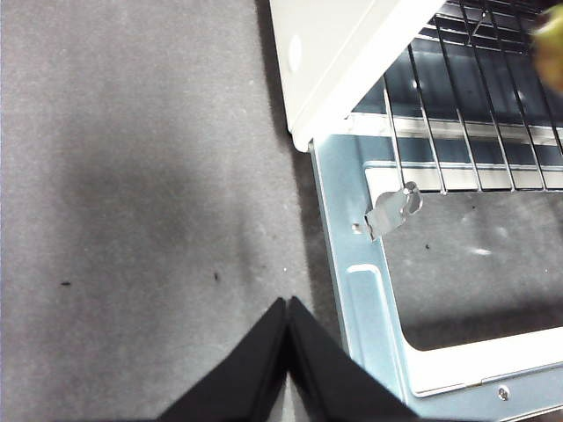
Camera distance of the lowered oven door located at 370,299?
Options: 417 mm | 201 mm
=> 201 mm
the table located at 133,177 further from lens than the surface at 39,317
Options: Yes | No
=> Yes
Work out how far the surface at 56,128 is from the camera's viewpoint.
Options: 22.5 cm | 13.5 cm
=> 22.5 cm
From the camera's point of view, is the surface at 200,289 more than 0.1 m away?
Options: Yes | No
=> Yes
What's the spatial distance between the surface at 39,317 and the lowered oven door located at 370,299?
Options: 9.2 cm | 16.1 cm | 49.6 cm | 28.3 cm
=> 16.1 cm
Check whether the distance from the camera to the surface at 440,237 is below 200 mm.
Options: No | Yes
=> No
